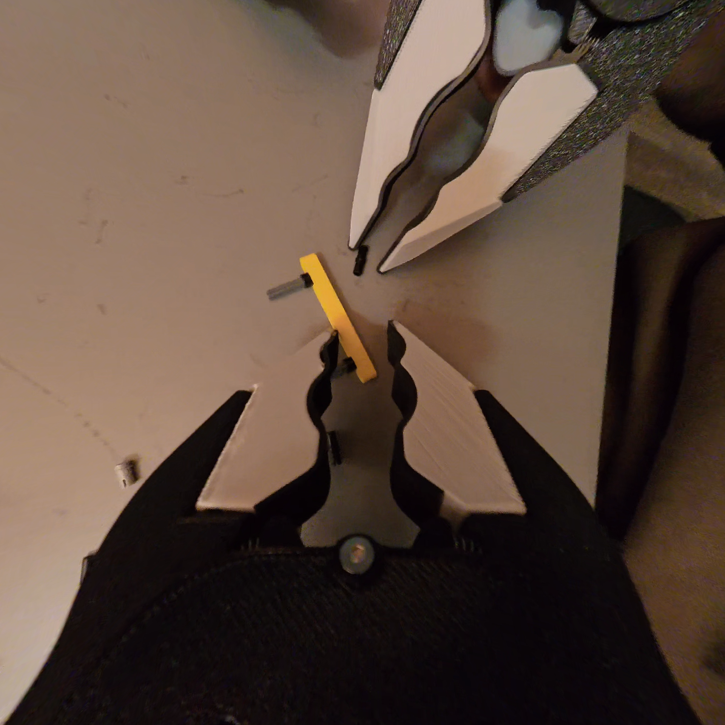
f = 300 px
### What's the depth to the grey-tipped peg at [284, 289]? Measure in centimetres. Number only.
15.2

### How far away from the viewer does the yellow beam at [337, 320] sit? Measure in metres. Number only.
0.155

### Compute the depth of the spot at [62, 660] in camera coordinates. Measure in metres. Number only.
0.044

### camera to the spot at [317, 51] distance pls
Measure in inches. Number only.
7.1

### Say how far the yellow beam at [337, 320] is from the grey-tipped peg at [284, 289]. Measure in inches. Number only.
1.2

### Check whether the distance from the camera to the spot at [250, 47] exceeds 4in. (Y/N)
Y.

